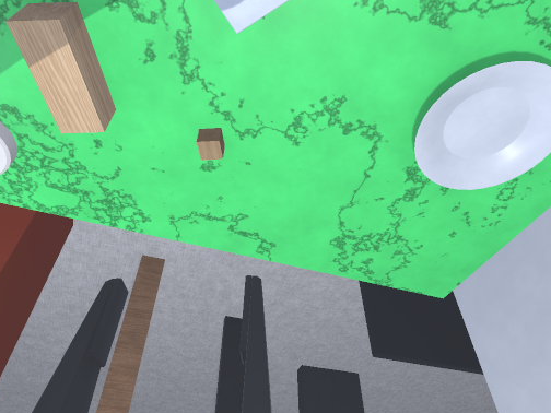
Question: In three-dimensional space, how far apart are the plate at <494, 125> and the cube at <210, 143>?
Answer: ~32.1 centimetres

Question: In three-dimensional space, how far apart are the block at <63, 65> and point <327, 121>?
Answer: ~26.3 centimetres

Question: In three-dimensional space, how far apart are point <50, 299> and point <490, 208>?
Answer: ~234.8 centimetres

